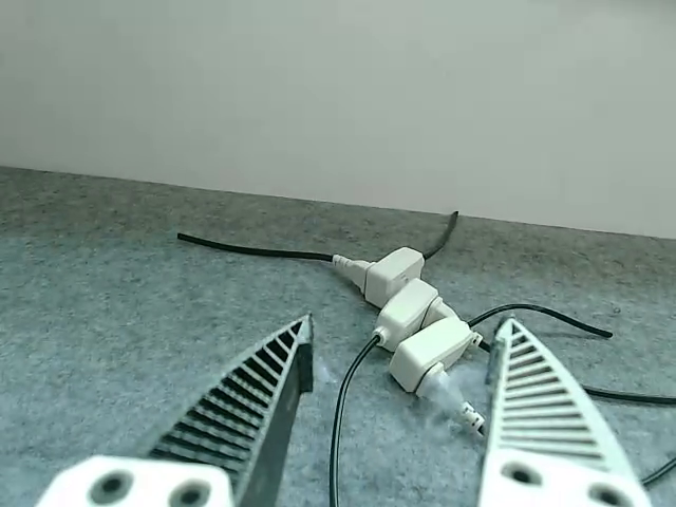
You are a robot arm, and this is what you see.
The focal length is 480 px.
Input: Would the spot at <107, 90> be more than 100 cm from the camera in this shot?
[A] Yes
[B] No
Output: B
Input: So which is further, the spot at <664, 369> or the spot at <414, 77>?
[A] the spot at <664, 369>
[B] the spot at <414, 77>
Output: B
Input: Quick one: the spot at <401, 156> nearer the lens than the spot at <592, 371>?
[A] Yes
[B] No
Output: B
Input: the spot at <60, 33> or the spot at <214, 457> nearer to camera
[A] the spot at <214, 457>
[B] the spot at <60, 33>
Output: A
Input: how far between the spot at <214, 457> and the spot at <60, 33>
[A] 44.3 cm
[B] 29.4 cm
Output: A
